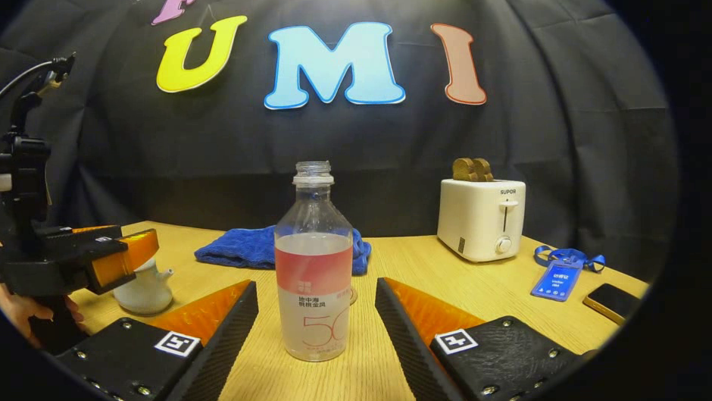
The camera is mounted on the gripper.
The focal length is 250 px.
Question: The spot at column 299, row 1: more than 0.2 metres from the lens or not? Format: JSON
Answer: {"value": true}

